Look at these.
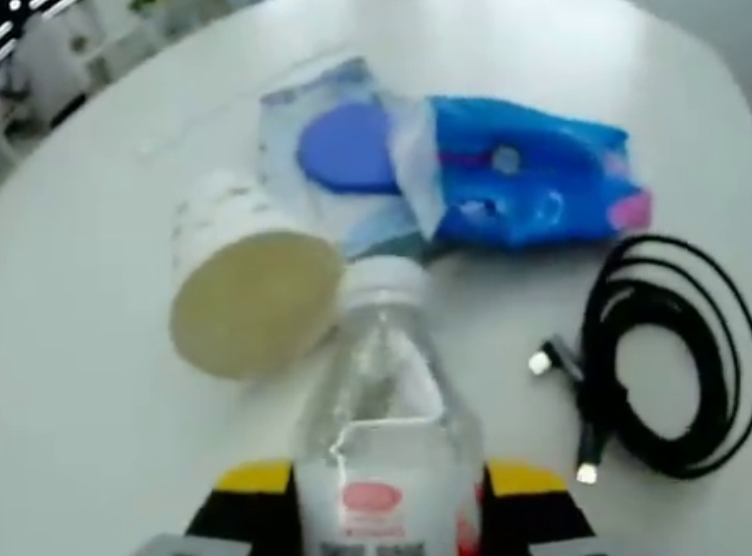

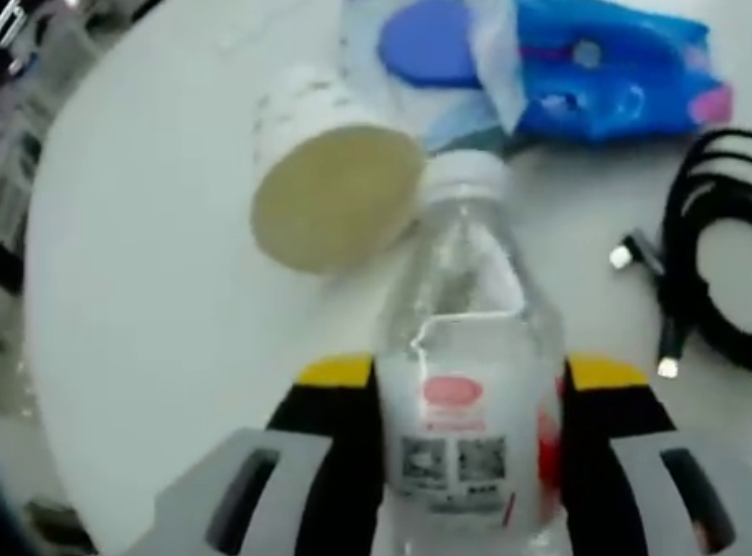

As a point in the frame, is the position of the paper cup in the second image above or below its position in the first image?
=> above
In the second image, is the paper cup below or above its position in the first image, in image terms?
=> above
